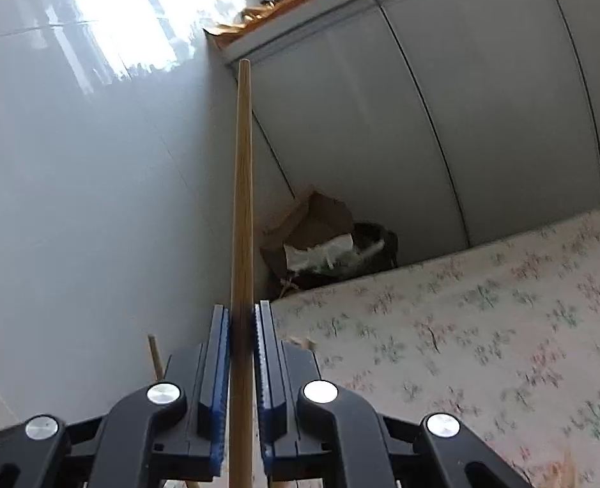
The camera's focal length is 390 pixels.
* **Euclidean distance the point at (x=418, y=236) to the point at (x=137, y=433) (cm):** 96
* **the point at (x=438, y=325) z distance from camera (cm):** 43
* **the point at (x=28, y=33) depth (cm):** 41
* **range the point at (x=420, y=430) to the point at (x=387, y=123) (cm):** 86
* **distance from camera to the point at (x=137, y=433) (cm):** 6
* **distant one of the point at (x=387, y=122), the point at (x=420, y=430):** point at (x=387, y=122)
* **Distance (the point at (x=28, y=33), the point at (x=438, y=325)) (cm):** 68
